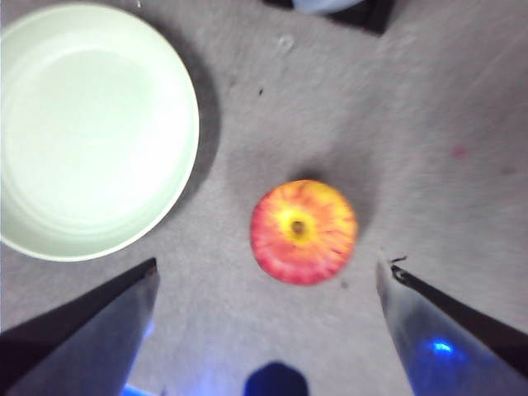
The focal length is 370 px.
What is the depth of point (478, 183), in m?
0.282
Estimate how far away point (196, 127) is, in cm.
28.3
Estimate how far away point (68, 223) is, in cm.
30.4
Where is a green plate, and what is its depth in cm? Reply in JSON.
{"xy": [100, 107], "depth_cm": 31.1}
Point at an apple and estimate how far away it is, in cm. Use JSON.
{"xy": [303, 222], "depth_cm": 23.4}
